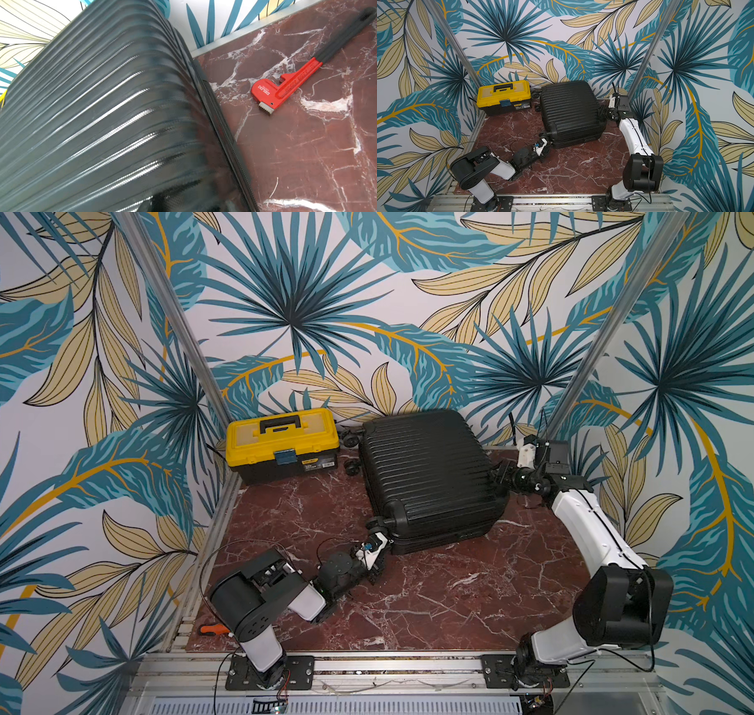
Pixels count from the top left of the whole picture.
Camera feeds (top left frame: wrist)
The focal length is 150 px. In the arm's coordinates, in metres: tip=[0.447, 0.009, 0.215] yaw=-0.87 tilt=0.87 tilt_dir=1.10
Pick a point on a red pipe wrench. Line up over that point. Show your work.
Red pipe wrench: at (283, 84)
Spot straight below the gripper: (235, 188)
Error right in the image ≈ 0.100 m
Error up in the image ≈ 0.163 m
Image right, in the arm's axes = (cos(yaw), sin(yaw)) = (cos(-0.87), sin(-0.87)) = (0.645, -0.764)
Image up, in the arm's axes = (-sin(yaw), cos(yaw)) = (0.764, 0.645)
Move = error right × image right + error up × image up = 0.100 × (0.645, -0.764) + 0.163 × (0.764, 0.645) = (0.189, 0.029) m
Goal = tip + move = (0.447, 0.009) + (0.189, 0.029) = (0.636, 0.038) m
Length of the move = √(0.189² + 0.029²) = 0.191 m
Lined up to begin with (within 0.02 m)? 0.191 ≥ 0.02, so no
